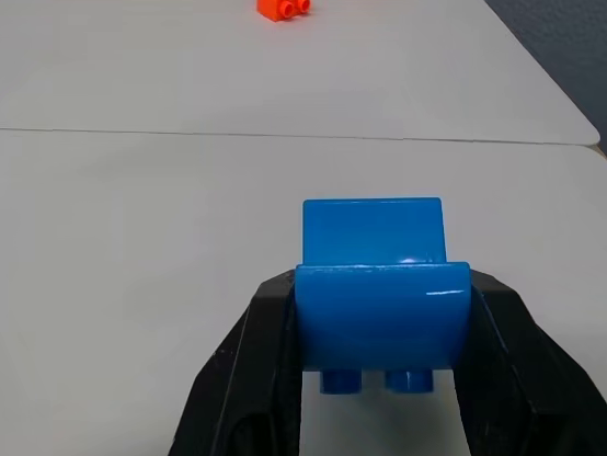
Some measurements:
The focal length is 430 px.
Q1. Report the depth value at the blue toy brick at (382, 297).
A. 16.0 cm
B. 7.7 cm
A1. B.

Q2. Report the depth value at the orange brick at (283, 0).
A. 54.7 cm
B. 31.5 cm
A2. B.

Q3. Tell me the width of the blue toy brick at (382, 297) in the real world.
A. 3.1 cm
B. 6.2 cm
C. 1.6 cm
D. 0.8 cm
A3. A.

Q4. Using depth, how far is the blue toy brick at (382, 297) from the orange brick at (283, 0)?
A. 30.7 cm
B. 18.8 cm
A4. A.

